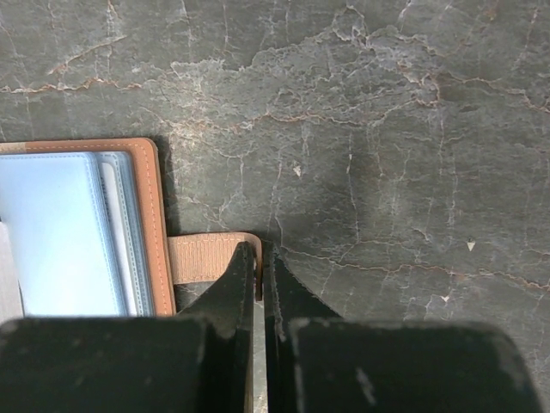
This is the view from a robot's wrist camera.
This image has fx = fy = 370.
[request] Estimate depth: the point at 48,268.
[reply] 5.9 inches
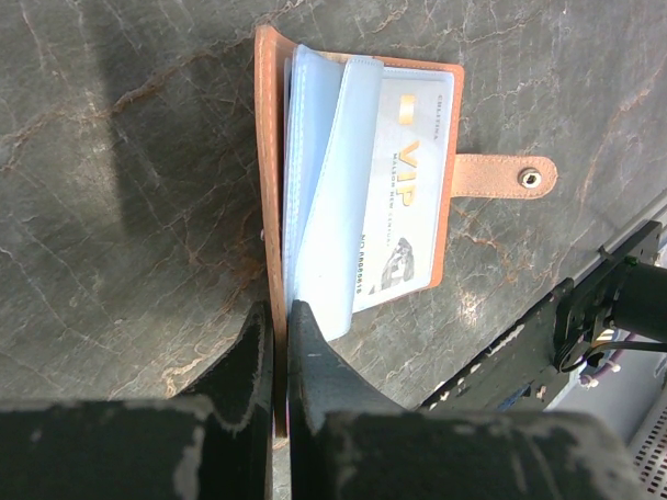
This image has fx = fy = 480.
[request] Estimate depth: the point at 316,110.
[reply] 5.0 inches
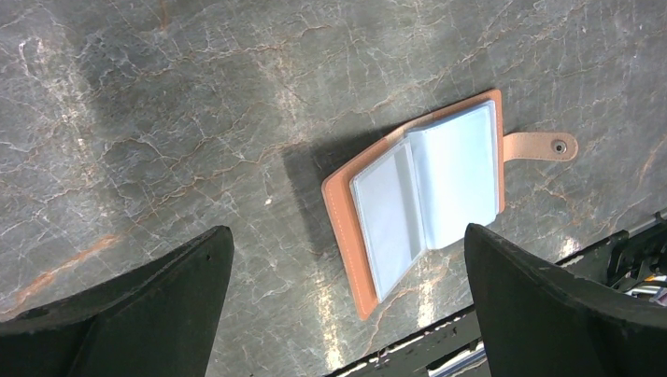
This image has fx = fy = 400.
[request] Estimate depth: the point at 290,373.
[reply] 11.8 inches
